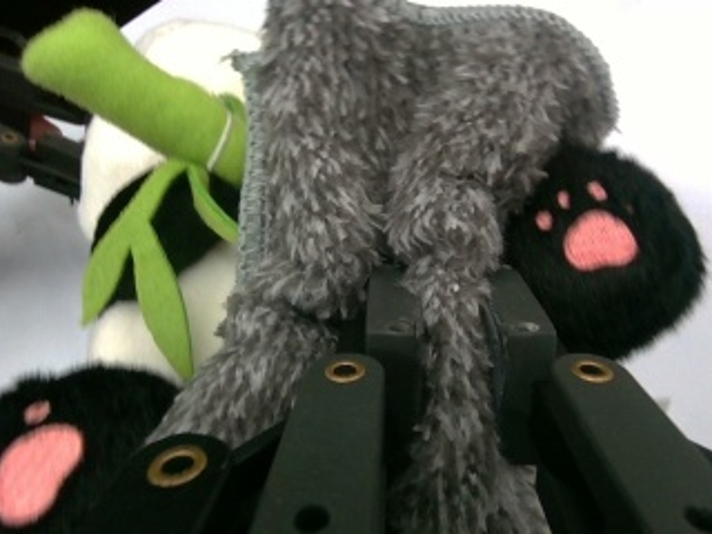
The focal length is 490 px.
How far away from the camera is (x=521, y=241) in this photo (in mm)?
102

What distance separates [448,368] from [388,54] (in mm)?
63

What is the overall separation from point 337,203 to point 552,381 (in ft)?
0.167

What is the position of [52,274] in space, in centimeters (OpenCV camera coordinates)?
(-17.6, 0.5, 29.8)

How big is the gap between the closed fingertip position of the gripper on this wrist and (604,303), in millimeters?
41

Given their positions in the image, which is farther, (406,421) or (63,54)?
(63,54)

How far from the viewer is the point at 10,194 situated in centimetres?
35.1

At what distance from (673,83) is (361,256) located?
223mm

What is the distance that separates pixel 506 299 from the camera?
0.083m

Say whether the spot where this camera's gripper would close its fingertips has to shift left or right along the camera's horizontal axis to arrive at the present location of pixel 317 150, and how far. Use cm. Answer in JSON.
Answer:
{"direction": "left", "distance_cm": 2.6}

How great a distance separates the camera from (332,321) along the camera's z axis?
0.096 m

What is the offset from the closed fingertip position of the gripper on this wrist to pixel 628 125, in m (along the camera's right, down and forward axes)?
(0.113, -0.075, 0.111)

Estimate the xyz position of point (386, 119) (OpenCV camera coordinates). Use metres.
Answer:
(0.006, -0.031, 0.100)

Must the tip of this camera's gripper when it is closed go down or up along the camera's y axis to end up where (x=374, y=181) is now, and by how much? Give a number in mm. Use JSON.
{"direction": "up", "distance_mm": 24}

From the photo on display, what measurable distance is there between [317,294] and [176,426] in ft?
0.108

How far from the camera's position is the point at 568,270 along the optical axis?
0.105m

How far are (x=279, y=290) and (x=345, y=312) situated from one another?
0.044 feet

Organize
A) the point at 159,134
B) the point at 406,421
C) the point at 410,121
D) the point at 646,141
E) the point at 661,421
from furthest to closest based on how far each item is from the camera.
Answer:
the point at 646,141, the point at 159,134, the point at 410,121, the point at 406,421, the point at 661,421

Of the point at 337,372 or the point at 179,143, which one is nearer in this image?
the point at 337,372

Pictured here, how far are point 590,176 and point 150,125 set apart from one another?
4.29 inches

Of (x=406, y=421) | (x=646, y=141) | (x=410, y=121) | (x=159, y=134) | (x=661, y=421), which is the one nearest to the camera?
(x=661, y=421)

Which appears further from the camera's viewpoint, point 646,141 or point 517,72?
point 646,141

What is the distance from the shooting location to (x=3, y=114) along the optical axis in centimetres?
24.1

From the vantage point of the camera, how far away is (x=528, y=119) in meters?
0.096

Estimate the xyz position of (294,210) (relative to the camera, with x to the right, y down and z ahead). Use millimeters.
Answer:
(-12, -11, 95)

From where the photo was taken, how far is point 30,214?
333 mm

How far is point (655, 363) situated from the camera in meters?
0.170
